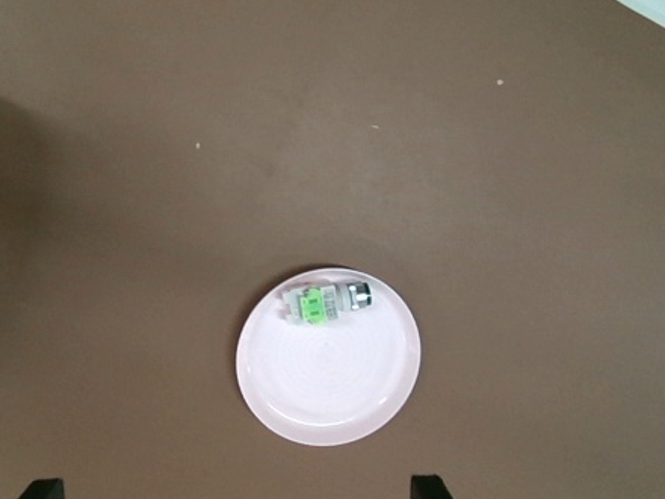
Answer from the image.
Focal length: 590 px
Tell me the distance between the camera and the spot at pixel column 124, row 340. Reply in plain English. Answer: From the viewpoint of this photo, the spot at pixel column 124, row 340 is 54.7 centimetres away.
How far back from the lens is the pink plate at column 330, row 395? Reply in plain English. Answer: The pink plate at column 330, row 395 is at a depth of 59.8 centimetres.
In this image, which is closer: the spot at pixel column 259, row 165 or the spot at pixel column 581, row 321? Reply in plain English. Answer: Looking at the spot at pixel column 259, row 165 and the spot at pixel column 581, row 321, what sits nearer the lens is the spot at pixel column 259, row 165.
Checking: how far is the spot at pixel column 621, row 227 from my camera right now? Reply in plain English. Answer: Looking through the camera, the spot at pixel column 621, row 227 is about 63.6 centimetres away.
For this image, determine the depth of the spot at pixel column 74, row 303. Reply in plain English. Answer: Seen from the camera, the spot at pixel column 74, row 303 lies at a depth of 53.2 centimetres.
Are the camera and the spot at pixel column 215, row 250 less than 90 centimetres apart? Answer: yes
